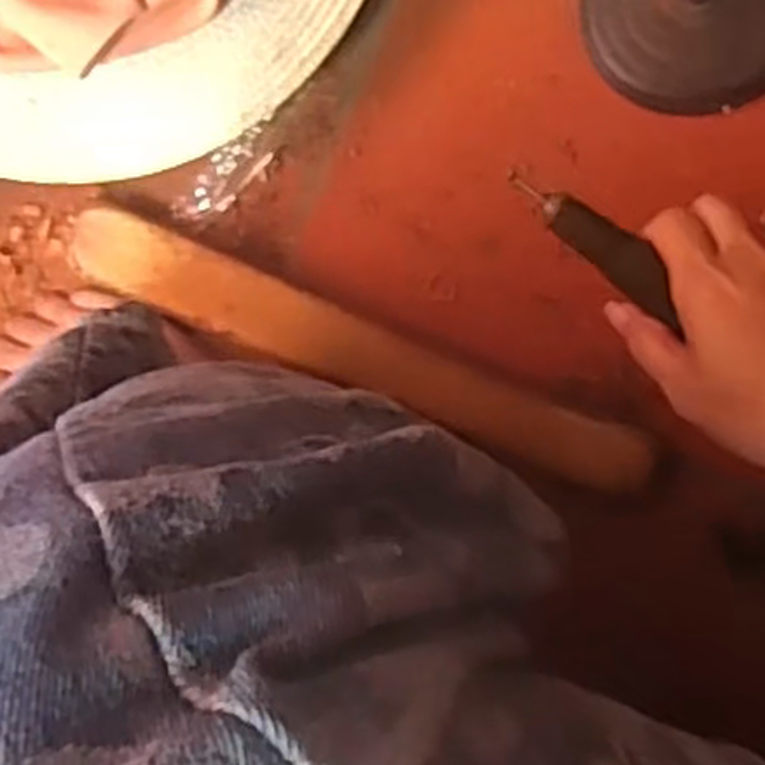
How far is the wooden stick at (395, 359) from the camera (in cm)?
57.2
